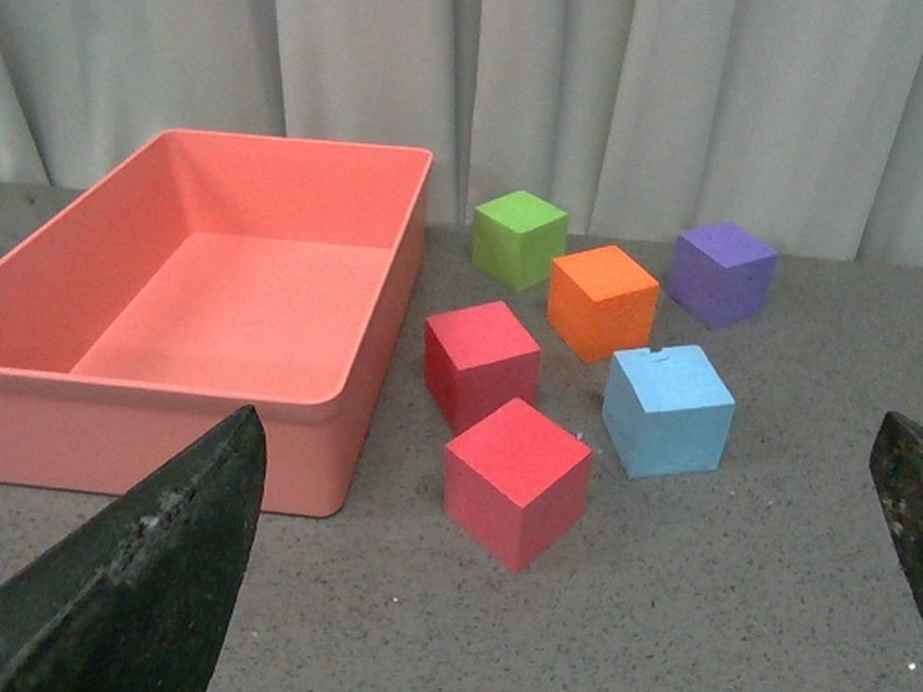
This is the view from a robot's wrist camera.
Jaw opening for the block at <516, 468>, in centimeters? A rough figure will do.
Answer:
Around 8 cm
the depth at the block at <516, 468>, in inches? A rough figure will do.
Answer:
Around 15 in
